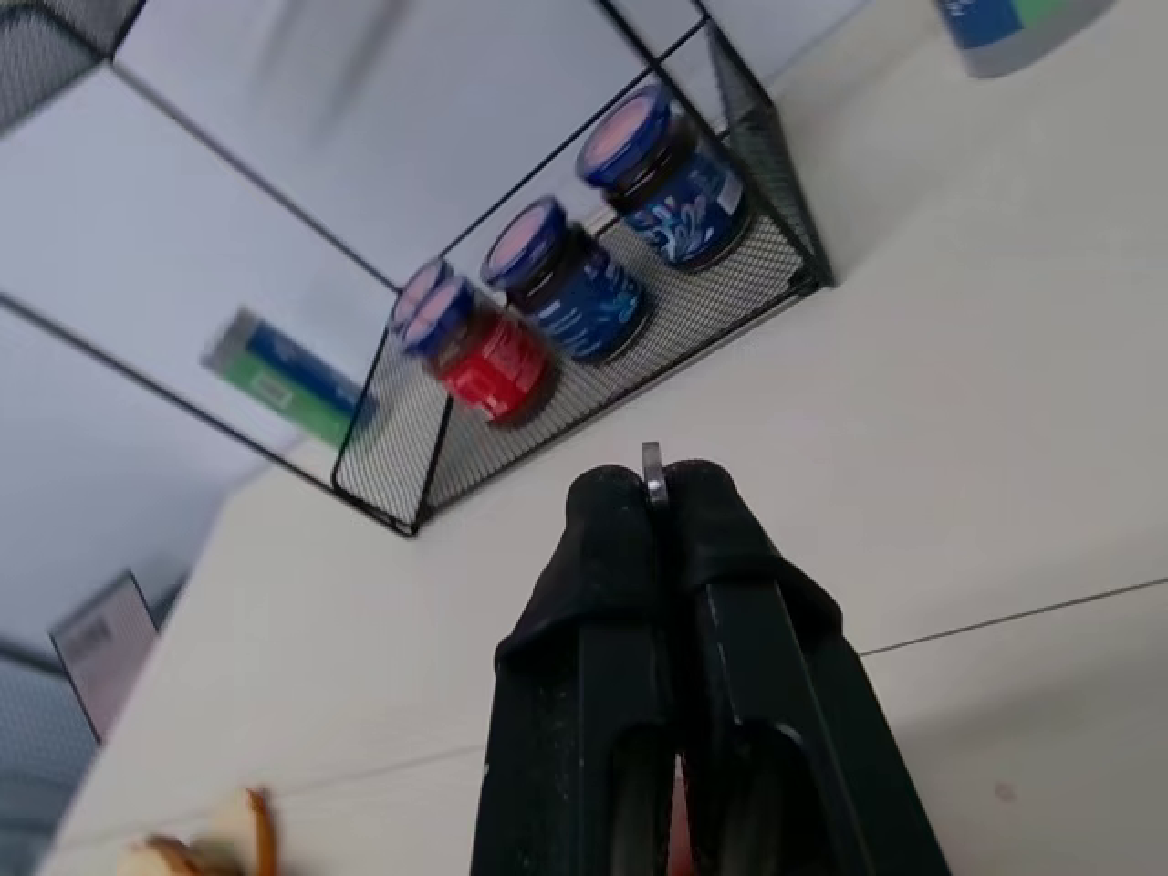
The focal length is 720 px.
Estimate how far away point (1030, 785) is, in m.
0.16
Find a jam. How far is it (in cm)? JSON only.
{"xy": [488, 360], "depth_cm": 40.1}
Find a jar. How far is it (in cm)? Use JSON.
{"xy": [670, 190], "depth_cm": 34.9}
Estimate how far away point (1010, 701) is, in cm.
17.4
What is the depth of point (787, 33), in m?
0.43
